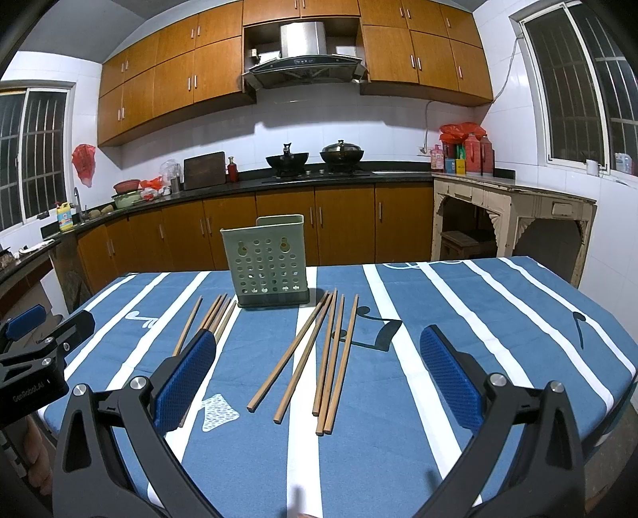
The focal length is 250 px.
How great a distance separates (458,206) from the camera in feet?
4.693

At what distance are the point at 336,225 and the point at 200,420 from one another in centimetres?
142.6

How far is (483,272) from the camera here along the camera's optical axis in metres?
0.470

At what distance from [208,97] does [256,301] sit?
1.749 metres

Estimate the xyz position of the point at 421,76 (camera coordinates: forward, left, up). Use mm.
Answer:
(1321, -756, 1337)

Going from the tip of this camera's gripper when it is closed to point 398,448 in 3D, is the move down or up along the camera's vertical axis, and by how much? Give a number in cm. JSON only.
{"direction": "down", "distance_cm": 13.4}

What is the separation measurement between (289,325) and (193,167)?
206.3 centimetres

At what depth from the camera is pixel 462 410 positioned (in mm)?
62

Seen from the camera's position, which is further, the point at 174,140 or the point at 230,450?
the point at 174,140

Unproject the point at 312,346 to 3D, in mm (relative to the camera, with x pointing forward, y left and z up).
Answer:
(312, 9, -116)

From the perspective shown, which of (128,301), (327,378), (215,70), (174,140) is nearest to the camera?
(327,378)

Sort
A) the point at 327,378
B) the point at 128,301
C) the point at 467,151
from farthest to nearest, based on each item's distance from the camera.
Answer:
the point at 467,151 → the point at 128,301 → the point at 327,378

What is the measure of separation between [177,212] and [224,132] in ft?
2.803

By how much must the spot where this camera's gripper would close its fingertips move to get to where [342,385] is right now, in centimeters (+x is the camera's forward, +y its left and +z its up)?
(11.6, -2.5, -10.4)

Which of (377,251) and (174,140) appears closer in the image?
(377,251)

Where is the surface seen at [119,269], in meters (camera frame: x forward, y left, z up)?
(1.409, 1.505, -0.079)

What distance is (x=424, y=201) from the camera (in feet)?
4.814

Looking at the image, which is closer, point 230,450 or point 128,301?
point 230,450

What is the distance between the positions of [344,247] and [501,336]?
1346 mm

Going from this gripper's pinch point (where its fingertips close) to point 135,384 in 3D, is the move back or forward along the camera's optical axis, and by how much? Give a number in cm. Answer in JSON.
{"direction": "back", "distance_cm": 7.1}

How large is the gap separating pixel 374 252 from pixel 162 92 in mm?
2105

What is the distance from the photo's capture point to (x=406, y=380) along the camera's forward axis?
243 mm

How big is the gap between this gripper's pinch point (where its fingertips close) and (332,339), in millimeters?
208

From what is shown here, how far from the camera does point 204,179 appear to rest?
6.236 ft

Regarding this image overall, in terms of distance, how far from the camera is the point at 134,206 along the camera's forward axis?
1.587 meters

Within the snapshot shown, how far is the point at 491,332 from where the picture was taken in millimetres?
287

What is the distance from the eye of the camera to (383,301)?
40.7 cm
